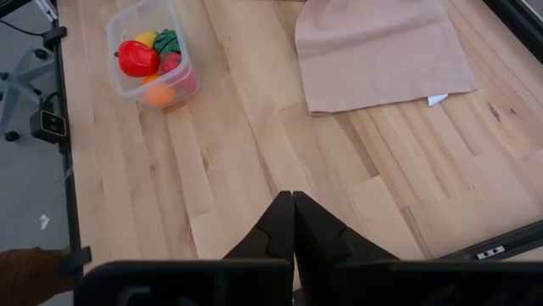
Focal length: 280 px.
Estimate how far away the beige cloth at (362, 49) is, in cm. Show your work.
Physical size ≈ 22.9 cm
Edge pixels: (298, 59), (455, 35)
Apparent size = √((455 − 298)² + (59 − 35)²) = 159 px
Distance = focal length × physical size ÷ apparent size = 280 × 22.9 ÷ 159 = 40.3 cm
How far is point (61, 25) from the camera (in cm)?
61.3
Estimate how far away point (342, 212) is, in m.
0.369
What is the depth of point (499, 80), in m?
0.370
